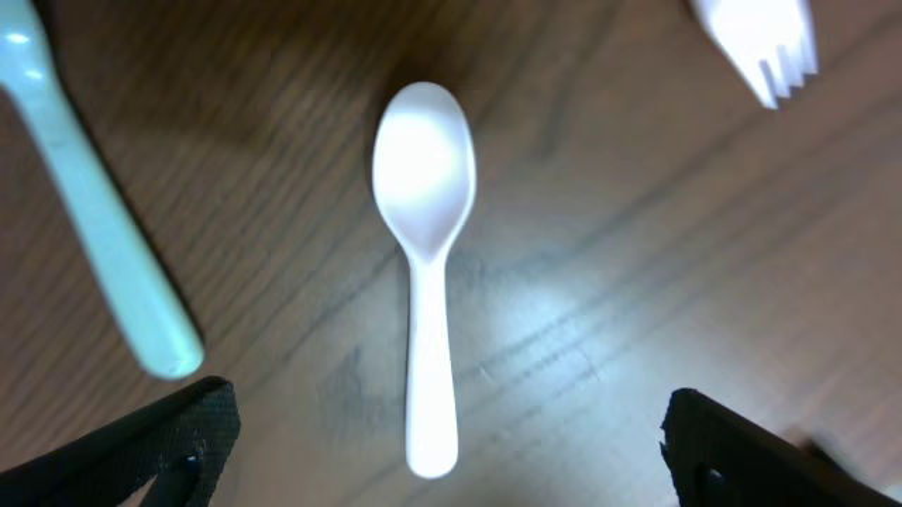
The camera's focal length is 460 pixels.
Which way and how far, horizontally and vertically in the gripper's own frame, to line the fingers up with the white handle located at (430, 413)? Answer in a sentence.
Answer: The sideways and vertical offset from the gripper's axis to the white handle located at (430, 413) is 0.7 centimeters left and 6.3 centimeters down.
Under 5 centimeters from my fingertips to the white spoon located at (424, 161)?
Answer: no
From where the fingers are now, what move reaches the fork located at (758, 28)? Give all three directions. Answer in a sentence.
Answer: Measured from the fingertips in the gripper frame, the fork located at (758, 28) lies 9.7 centimeters right, 7.6 centimeters up and 8.7 centimeters forward.
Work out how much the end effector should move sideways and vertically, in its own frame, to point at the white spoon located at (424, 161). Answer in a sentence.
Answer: To line the gripper up with the white spoon located at (424, 161) in its own frame, it should move 0.7 centimeters left and 3.7 centimeters up.
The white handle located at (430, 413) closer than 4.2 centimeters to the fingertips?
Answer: no
